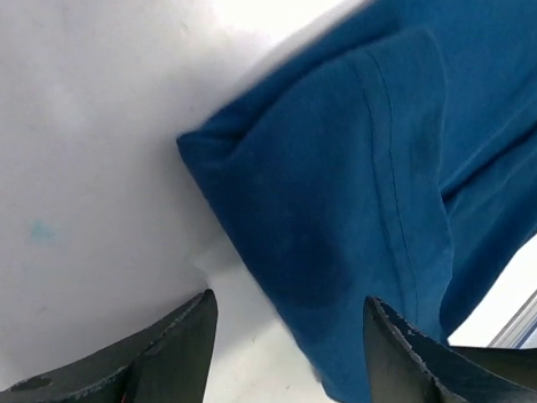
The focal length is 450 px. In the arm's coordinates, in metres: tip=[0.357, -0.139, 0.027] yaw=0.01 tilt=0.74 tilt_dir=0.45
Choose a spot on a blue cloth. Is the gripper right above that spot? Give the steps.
Blue cloth: at (392, 165)
Where the gripper would land: (275, 294)
Gap right in the picture ≈ 0.039 m
Gap up in the picture ≈ 0.041 m
Picture right, in the arm's axes = (cos(yaw), sin(yaw)) = (cos(0.01), sin(0.01)) = (1.000, 0.010)
Picture up, in the arm's axes = (-sin(yaw), cos(yaw)) = (-0.010, 1.000)
Move = gap right * picture right + gap up * picture up = 0.039 * (1.000, 0.010) + 0.041 * (-0.010, 1.000) = (0.039, 0.041) m
Target = tip + move = (0.357, -0.139) + (0.039, 0.041) = (0.396, -0.098) m
Length of the move = sqrt(0.039^2 + 0.041^2) = 0.057 m
Lined up (within 0.02 m)? 0.057 >= 0.02, so no
